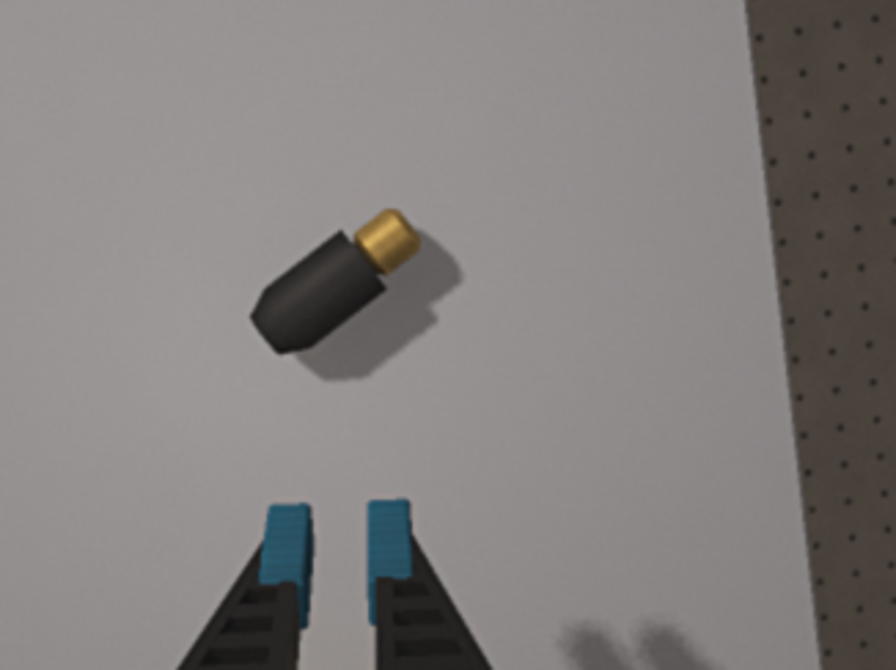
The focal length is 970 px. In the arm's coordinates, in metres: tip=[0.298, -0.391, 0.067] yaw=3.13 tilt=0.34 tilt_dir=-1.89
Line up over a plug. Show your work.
Plug: at (333, 284)
Spot straight below the gripper: (320, 411)
Offset right in the picture ~ 0.004 m
Offset up in the picture ~ 0.036 m
Picture right, in the arm's axes = (cos(yaw), sin(yaw)) = (cos(3.13), sin(3.13)) = (-1.000, 0.012)
Picture up, in the arm's axes = (-sin(yaw), cos(yaw)) = (-0.012, -1.000)
Move = offset right * picture right + offset up * picture up = 0.004 * (-1.000, 0.012) + 0.036 * (-0.012, -1.000) = (-0.004, -0.036) m
Goal = tip + move = (0.298, -0.391) + (-0.004, -0.036) = (0.294, -0.427) m
Distance to move = sqrt((-0.004)**2 + (-0.036)**2) = 0.036 m
Lined up before moving (within 0.02 m)? 0.036 >= 0.02, so no
